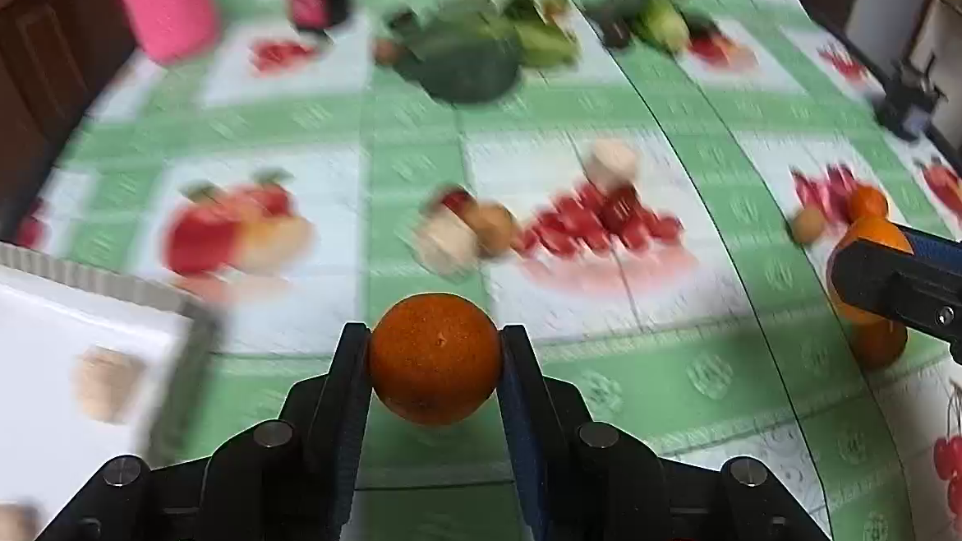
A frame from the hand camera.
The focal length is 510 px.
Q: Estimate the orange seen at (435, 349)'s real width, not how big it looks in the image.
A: around 2.9 centimetres
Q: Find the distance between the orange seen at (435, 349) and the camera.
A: around 10.4 centimetres
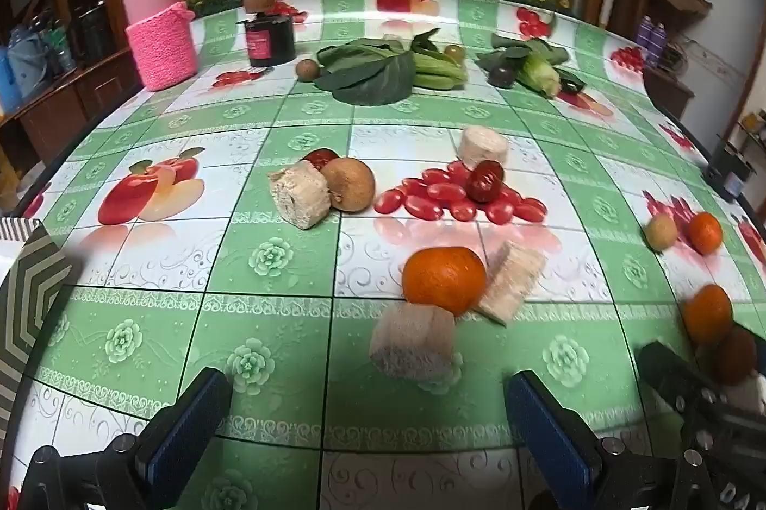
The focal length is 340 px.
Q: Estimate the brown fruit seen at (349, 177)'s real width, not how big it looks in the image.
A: around 2.1 centimetres
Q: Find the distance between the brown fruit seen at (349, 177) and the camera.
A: around 14.7 centimetres
